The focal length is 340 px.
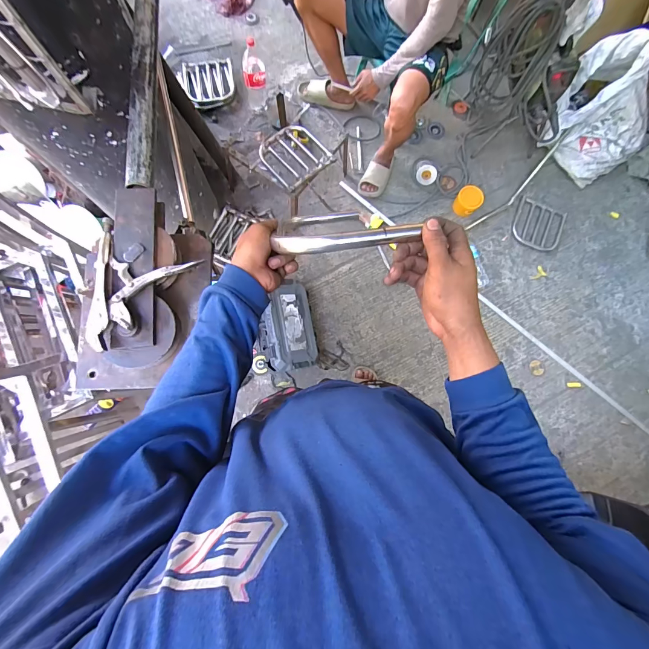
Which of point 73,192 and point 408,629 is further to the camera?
point 73,192

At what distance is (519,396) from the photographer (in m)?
0.36

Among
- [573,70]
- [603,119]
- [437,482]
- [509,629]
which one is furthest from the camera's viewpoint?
[603,119]

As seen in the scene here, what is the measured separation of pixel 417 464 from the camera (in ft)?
0.83

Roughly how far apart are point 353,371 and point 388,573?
4.416 feet

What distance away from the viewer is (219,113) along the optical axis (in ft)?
5.64

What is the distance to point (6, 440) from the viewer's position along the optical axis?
2.876ft

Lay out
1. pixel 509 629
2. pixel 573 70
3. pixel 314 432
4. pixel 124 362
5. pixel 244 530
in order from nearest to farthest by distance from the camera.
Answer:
pixel 509 629 → pixel 244 530 → pixel 314 432 → pixel 124 362 → pixel 573 70

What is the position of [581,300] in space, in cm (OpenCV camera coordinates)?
(123.7, -11.5, 162.6)

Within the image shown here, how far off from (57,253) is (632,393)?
2359 millimetres

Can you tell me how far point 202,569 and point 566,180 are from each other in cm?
218.8

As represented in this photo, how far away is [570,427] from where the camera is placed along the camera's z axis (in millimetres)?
1518

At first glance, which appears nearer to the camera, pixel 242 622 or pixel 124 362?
pixel 242 622

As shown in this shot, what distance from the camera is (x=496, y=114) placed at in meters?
1.61

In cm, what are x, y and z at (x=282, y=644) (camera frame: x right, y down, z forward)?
(-1.8, 13.9, 14.7)

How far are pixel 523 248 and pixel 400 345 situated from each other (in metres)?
0.80

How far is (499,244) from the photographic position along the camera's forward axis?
166.4cm

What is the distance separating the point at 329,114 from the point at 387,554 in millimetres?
1951

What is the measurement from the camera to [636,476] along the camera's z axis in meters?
1.50

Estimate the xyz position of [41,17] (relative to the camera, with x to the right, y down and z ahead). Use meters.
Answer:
(-0.489, -0.530, 0.583)

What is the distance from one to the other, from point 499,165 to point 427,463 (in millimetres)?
1926

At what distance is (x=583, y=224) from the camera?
1.70 metres

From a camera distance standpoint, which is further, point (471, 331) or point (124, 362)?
point (124, 362)
